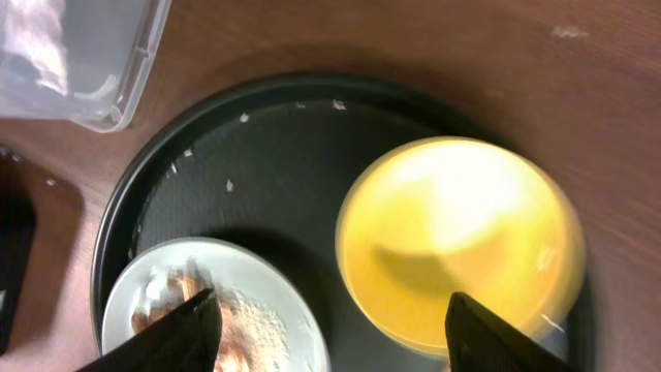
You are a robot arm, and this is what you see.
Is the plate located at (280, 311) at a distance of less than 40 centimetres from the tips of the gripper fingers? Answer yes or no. Yes
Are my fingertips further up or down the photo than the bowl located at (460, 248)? Down
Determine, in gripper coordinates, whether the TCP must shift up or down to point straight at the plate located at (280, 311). Down
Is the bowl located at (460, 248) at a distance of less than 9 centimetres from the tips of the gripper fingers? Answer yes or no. No
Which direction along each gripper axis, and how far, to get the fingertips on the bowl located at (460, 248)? Right by 8.7 centimetres / down by 5.9 centimetres / forward by 11.3 centimetres
